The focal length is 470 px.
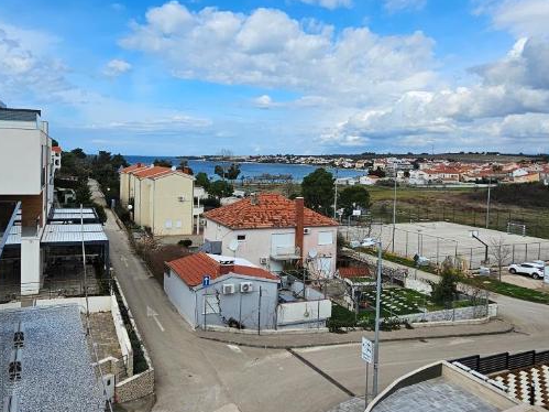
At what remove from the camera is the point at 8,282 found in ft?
38.8

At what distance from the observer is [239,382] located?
14199 mm

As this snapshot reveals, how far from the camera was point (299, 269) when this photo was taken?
26.6 m

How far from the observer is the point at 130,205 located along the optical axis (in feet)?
143

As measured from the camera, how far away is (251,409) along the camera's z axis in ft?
41.9

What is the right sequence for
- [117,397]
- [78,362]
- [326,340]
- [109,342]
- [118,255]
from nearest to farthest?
1. [78,362]
2. [117,397]
3. [109,342]
4. [326,340]
5. [118,255]

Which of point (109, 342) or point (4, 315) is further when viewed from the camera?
point (109, 342)

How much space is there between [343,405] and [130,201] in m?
34.9

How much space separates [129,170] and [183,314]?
1254 inches

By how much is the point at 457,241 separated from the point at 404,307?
23.9m

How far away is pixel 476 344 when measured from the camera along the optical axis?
65.6ft

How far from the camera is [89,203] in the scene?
39.7 metres

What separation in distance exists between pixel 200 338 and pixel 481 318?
13.4m

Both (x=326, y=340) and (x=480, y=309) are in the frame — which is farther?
(x=480, y=309)

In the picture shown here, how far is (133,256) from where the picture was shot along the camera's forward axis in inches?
1145

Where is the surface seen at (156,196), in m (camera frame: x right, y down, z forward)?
(-8.59, -0.67, 33.52)

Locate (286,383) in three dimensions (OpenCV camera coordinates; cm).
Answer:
(28, 520, 1438)

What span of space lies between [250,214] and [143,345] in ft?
38.7

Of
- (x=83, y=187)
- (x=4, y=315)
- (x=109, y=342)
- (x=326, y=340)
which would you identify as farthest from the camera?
(x=83, y=187)

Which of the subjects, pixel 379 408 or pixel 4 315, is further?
pixel 379 408

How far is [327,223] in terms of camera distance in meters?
27.4

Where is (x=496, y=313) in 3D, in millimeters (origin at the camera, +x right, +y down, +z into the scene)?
(10340, 5001, 23739)

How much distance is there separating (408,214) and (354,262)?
105ft
